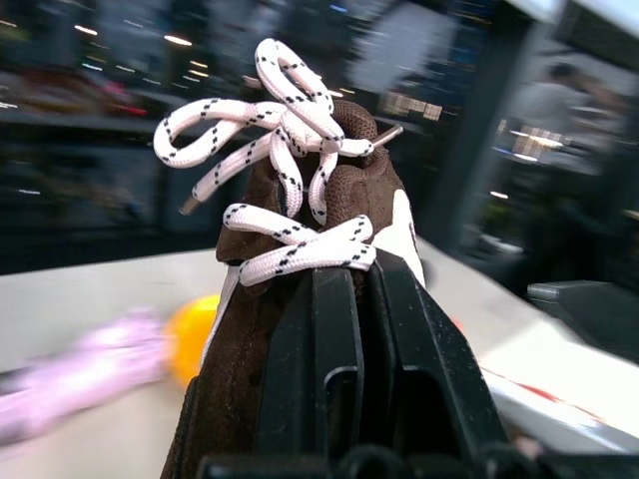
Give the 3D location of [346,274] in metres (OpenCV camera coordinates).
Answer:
(0.005, 0.007, 0.075)

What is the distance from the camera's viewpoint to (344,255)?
0.254 feet

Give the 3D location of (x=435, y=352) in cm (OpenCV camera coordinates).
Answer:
(1.8, 1.8, 6.3)

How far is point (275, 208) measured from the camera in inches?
3.79

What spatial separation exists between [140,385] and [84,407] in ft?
0.168

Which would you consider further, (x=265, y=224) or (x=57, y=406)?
(x=57, y=406)

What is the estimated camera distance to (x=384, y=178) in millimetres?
105

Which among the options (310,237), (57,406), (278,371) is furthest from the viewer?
(57,406)

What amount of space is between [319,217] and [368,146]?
0.024 metres

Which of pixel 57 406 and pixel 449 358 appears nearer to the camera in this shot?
pixel 449 358

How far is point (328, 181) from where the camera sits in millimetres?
96

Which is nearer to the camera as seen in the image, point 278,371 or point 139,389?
point 278,371

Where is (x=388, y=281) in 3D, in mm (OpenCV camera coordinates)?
(12, 8, 73)

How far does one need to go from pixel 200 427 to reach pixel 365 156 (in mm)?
75

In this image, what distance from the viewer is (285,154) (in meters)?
0.098

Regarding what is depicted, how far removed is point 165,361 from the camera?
1.290 feet

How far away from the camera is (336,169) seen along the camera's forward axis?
9.7cm

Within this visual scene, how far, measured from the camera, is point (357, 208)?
3.68 inches

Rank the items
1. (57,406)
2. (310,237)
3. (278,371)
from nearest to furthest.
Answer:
(278,371) < (310,237) < (57,406)

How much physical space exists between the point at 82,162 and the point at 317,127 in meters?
0.950

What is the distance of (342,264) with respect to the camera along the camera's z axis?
0.255 ft

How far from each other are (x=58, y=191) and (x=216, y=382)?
0.967 m
